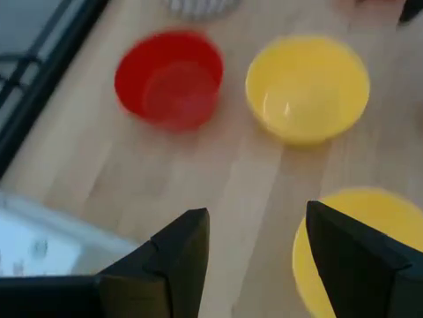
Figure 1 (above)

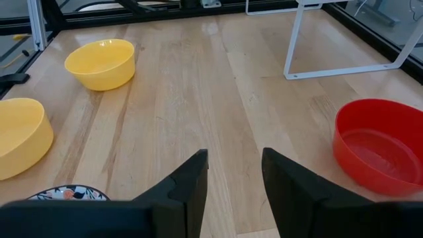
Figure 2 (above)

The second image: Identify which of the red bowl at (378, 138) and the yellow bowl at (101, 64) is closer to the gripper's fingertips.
red bowl

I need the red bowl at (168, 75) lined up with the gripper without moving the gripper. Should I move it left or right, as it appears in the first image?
right

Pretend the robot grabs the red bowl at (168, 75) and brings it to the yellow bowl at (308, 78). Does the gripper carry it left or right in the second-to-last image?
right

